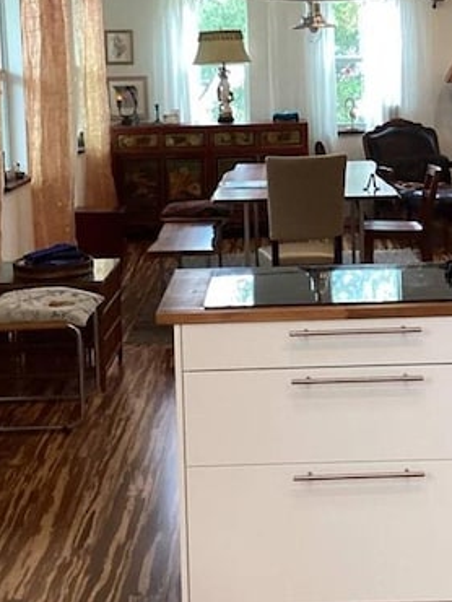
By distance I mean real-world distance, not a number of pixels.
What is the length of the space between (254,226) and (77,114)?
5.35ft

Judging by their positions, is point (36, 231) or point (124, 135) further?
point (124, 135)

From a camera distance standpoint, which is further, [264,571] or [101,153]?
[101,153]

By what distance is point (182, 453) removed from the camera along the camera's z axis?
2.57 metres

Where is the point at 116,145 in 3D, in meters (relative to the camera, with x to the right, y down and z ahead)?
(-0.88, -1.24, 8.05)

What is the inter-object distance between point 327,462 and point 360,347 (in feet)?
0.98

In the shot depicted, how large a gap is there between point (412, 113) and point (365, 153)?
588 mm

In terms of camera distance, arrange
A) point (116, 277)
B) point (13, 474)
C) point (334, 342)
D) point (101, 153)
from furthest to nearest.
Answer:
1. point (101, 153)
2. point (116, 277)
3. point (13, 474)
4. point (334, 342)

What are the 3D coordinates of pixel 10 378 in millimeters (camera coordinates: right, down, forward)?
(-999, 345, 4904)

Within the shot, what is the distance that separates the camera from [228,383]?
2541 mm

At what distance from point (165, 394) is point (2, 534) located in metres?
1.35

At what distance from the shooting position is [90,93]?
7.34 metres

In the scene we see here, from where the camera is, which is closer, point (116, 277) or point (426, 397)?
point (426, 397)

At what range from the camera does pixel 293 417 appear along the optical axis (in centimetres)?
256

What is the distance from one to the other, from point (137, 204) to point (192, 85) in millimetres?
1189

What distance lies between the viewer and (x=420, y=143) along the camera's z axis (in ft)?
26.2

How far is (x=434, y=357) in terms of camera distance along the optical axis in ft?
8.24

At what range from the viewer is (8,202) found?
5599 millimetres

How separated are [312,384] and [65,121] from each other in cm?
421

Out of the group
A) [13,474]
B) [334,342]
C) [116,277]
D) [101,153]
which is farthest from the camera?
[101,153]

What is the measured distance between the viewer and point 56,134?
615 cm

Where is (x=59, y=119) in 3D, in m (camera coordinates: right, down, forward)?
(-1.02, -1.11, 6.20)

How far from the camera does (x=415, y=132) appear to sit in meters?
8.02
